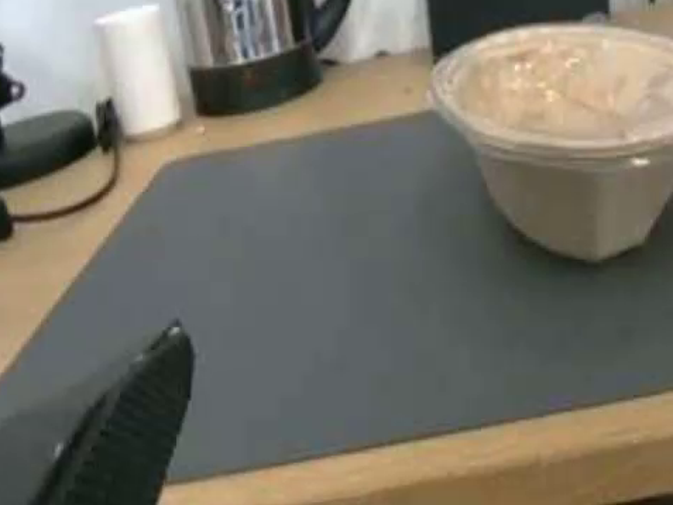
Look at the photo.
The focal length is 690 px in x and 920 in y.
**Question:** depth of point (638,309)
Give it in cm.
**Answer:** Around 30.6 centimetres.

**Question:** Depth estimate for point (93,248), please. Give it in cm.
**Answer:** Estimated at 53.0 centimetres.

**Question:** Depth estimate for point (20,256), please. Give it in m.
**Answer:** That's 0.556 metres.

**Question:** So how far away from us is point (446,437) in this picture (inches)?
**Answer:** I'd estimate 10.5 inches.

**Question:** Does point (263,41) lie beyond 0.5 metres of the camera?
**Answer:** yes

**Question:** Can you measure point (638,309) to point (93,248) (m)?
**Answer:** roughly 0.386 metres

